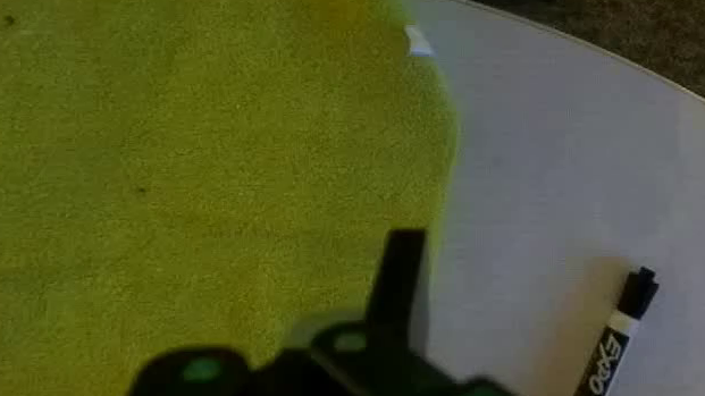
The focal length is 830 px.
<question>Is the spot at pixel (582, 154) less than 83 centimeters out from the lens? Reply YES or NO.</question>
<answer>YES</answer>
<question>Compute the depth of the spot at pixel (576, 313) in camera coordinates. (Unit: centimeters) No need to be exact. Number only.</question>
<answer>47</answer>
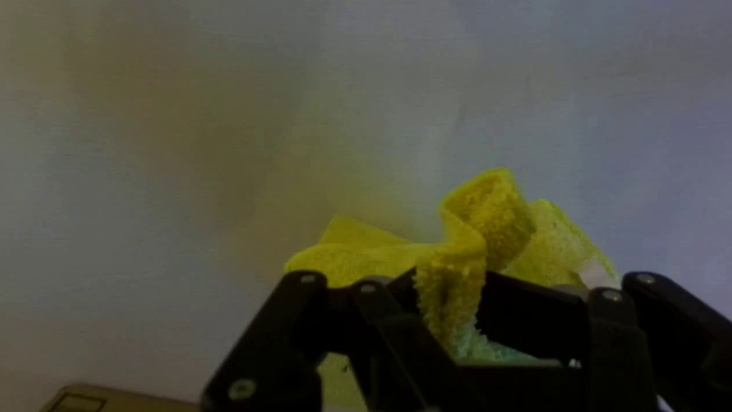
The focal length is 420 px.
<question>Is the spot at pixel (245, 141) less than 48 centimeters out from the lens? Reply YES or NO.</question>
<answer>YES</answer>
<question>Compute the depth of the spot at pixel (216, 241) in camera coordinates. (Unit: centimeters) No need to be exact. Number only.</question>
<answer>31</answer>
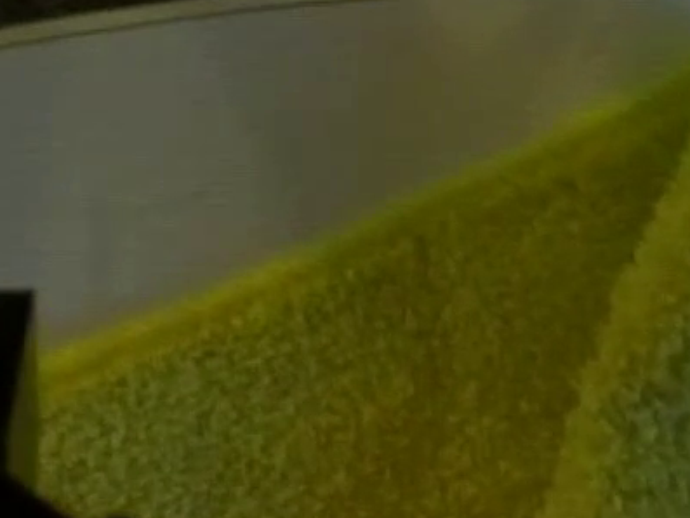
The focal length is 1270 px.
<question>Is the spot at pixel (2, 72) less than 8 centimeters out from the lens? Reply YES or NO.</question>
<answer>NO</answer>
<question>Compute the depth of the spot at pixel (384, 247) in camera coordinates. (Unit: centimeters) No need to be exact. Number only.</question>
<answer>19</answer>
